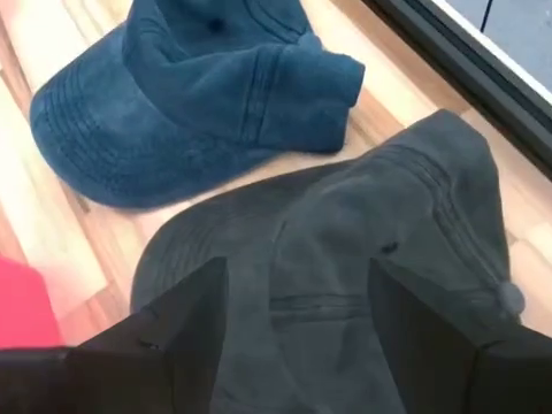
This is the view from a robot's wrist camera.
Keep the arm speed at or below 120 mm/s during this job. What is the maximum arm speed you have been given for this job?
120 mm/s

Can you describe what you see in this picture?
A blue cap and a dark grey cap lie on a wood-patterned surface, with part of a red object at the left edge and dark gripper fingers at the bottom.

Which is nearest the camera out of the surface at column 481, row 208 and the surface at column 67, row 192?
The surface at column 481, row 208, by the look of it.

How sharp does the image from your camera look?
Slightly soft and blurry

